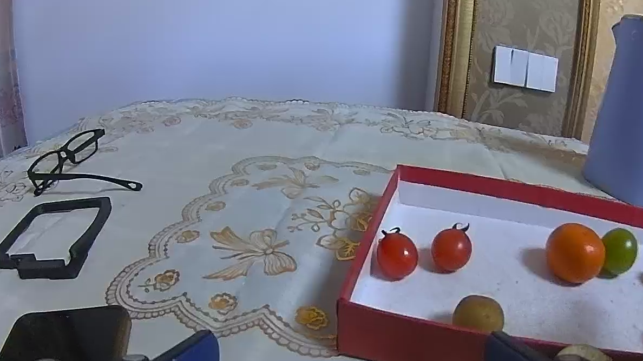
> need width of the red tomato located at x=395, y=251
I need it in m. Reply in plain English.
The width of the red tomato located at x=395, y=251 is 0.025 m.
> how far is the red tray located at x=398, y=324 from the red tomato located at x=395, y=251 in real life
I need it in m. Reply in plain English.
Going straight from the red tomato located at x=395, y=251 to the red tray located at x=398, y=324 covers 0.074 m.
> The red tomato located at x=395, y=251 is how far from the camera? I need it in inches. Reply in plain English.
The red tomato located at x=395, y=251 sits 9.4 in from the camera.
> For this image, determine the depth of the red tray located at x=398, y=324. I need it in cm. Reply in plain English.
The camera is separated from the red tray located at x=398, y=324 by 17.1 cm.
